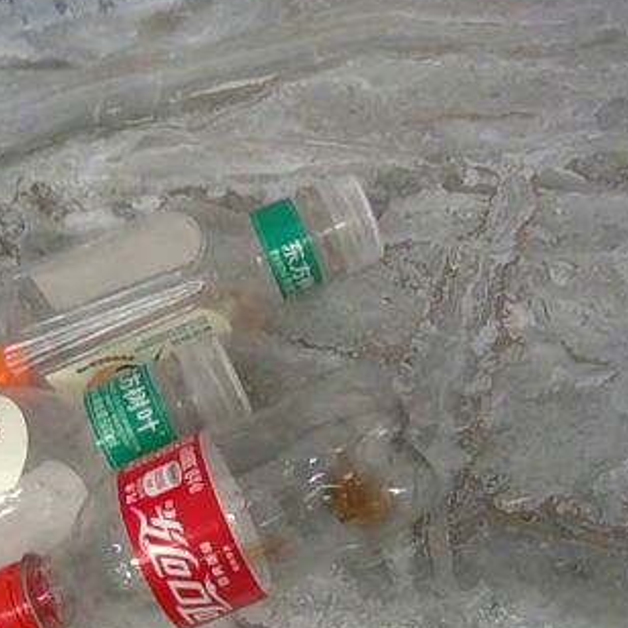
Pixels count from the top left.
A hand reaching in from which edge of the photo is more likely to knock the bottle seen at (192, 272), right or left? Left
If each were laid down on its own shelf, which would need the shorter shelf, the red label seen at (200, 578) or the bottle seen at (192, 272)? The red label
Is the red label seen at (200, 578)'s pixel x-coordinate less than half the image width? Yes
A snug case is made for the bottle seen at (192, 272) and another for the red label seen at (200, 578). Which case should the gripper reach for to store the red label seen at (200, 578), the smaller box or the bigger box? The smaller box
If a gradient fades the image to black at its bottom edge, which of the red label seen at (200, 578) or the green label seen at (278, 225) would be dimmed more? The red label
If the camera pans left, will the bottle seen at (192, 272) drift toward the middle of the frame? Yes
